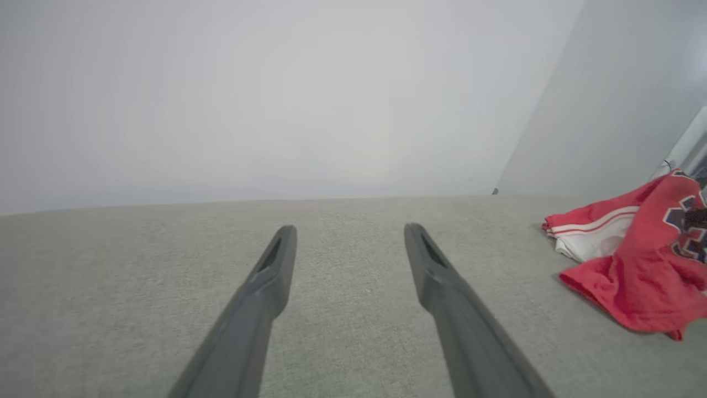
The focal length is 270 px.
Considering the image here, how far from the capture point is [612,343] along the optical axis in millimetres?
236

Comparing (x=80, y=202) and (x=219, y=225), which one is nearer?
(x=219, y=225)

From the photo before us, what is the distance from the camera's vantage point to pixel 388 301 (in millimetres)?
235

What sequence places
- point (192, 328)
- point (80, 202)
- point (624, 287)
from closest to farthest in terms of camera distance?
point (192, 328) → point (624, 287) → point (80, 202)

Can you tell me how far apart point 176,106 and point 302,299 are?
34.0 cm

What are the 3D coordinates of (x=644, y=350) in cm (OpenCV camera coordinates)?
(27.9, 15.0, 23.6)

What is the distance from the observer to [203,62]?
1.201 ft

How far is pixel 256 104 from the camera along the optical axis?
0.422 m

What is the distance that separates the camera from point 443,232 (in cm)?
33.7

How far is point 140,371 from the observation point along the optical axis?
16.5cm

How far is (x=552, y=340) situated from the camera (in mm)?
228

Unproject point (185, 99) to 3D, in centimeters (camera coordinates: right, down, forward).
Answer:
(-23.8, -13.3, 38.4)

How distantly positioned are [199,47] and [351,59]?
215 mm

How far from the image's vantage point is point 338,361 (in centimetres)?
18.8

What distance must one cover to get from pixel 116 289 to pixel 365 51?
42.5 cm

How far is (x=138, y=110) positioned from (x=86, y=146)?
9.2cm

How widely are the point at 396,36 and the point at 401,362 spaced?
43.8 cm

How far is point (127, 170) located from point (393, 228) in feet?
1.337

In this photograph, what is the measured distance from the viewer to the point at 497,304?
0.827 feet

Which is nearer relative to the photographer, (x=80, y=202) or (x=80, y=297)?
(x=80, y=297)

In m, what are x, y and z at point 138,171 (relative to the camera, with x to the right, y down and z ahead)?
(-0.329, -0.032, 0.411)

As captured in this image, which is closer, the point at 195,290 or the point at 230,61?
the point at 195,290

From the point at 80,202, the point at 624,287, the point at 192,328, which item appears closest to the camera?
the point at 192,328
